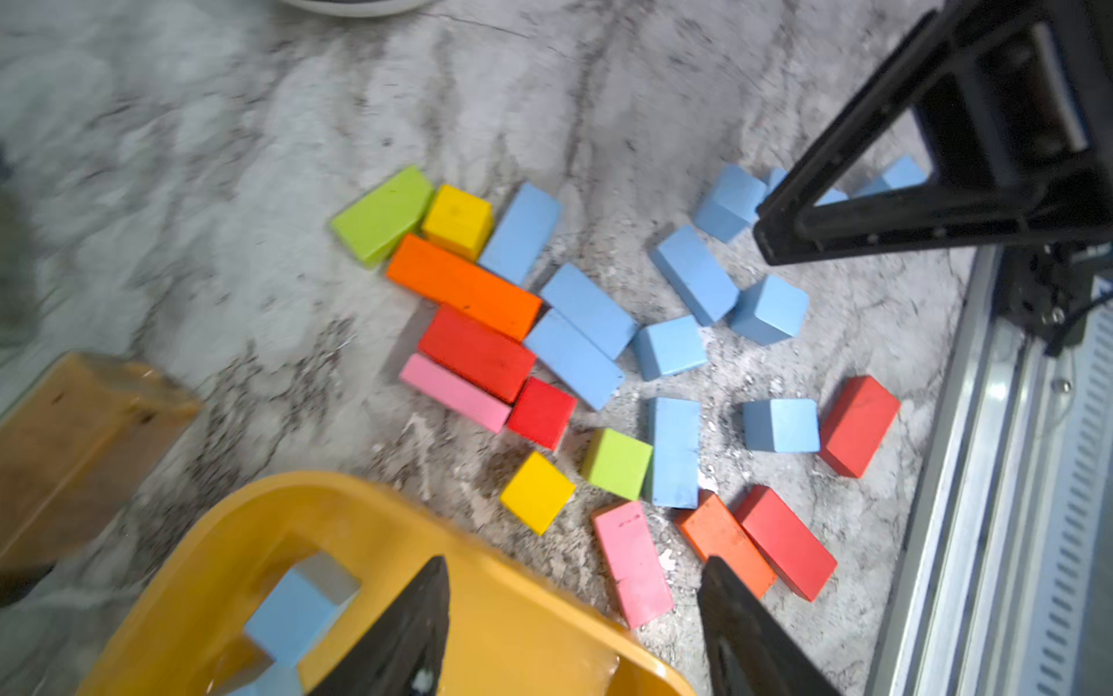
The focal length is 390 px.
Would cropping away the left half of the photo leave the matte blue cube at pixel column 771, row 310 in it?
(A) no
(B) yes
(B) yes
Listing the yellow wooden cube at pixel column 539, row 489 and the matte blue cube at pixel column 771, row 310 by position from left to right, someone accidentally reversed the order. Which ended up first, the matte blue cube at pixel column 771, row 310 or the yellow wooden cube at pixel column 539, row 489?
(A) the yellow wooden cube
(B) the matte blue cube
(B) the matte blue cube
